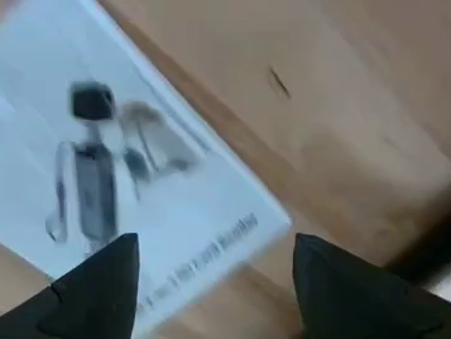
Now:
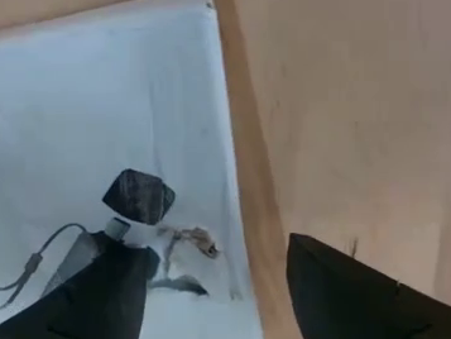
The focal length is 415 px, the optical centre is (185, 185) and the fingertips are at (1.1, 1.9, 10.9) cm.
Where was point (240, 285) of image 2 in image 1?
[203, 135]
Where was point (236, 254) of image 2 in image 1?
[179, 110]
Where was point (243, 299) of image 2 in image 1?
[213, 148]
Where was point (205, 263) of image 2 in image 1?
[168, 134]
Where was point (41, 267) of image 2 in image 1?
[67, 192]
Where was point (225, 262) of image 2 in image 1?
[175, 122]
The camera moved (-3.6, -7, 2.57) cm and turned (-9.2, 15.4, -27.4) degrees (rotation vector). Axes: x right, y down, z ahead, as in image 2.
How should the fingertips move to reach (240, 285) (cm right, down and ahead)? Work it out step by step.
Match in image 1: (203, 135)
Lens distortion: small
With the camera's turn undone = (203, 135) rotated by (9.2, -15.4, 27.4) degrees = (132, 54)
Disparity in y = 54 - 285 = -231 px
Pixels from centre = 54 - 185 = -131 px
Depth = (focal length * move down - pixels from centre * move ahead) / disparity = (415 * (-7) - (-131) * 2.57) / (-231) = (-2905 - (-336.67)) / (-231) = -2568.33 / (-231) = 11.1 cm
Right of the camera = (x - centre x) * depth / focal length = (240 - 185) * 11.1 / 415 = 1.5 cm
Down from the camera = (y - centre y) * depth / focal length = (285 - 185) * 11.1 / 415 = 2.7 cm
Offset = (right, down, depth) - fingertips = (1.5, 2.7, 11.1) - (1.1, 1.9, 10.9) = (0.4, 0.8, 0.2) cm
Between the fingers? yes
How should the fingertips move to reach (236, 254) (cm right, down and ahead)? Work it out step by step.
Match in image 1: (179, 110)
Lens distortion: small
With the camera's turn undone = (179, 110) rotated by (9.2, -15.4, 27.4) degrees = (121, 16)
Disparity in y = 16 - 254 = -238 px
Pixels from centre = 16 - 185 = -169 px
Depth = (focal length * move down - pixels from centre * move ahead) / disparity = (415 * (-7) - (-169) * 2.57) / (-238) = (-2905 - (-434.33)) / (-238) = -2470.67 / (-238) = 10.4 cm
Right of the camera = (x - centre x) * depth / focal length = (236 - 185) * 10.4 / 415 = 1.3 cm
Down from the camera = (y - centre y) * depth / focal length = (254 - 185) * 10.4 / 415 = 1.7 cm
Offset = (right, down, depth) - fingertips = (1.3, 1.7, 10.4) - (1.1, 1.9, 10.9) = (0.2, -0.2, -0.5) cm
Between the fingers? yes
